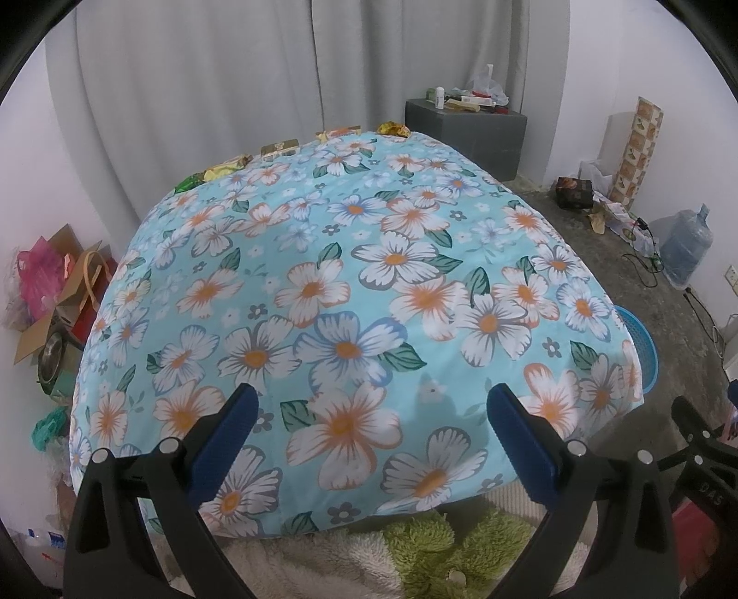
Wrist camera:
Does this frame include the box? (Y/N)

Y.

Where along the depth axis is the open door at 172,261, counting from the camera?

Open door not found.

